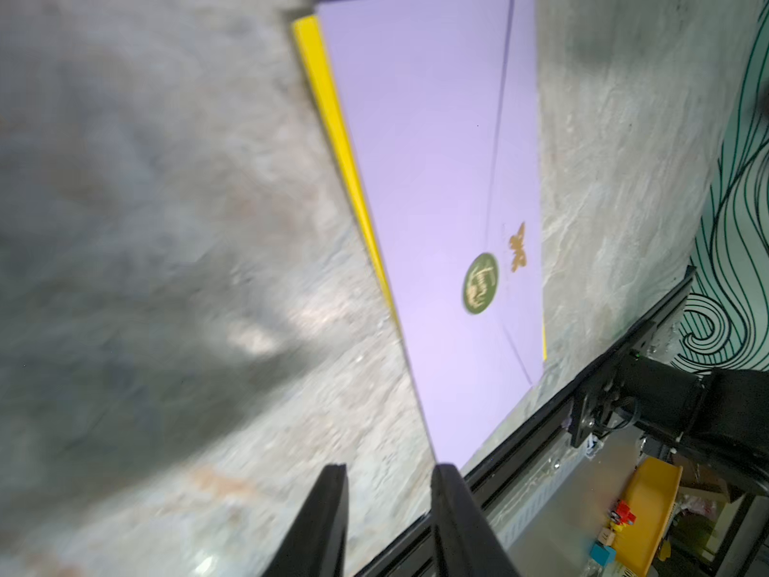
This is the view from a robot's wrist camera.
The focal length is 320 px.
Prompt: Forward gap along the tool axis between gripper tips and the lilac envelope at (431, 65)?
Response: around 0.079m

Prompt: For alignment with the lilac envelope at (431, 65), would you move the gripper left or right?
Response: right

